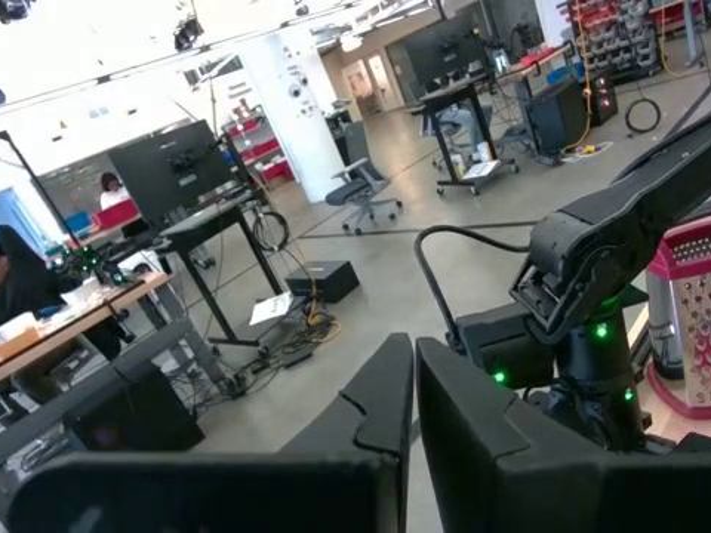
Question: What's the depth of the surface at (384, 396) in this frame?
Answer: 7 centimetres

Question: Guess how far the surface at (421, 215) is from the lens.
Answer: 444 centimetres

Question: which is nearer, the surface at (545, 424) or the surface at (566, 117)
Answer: The surface at (545, 424)

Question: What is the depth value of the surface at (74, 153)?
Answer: 470 centimetres

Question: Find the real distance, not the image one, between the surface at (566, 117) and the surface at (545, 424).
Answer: 464 centimetres

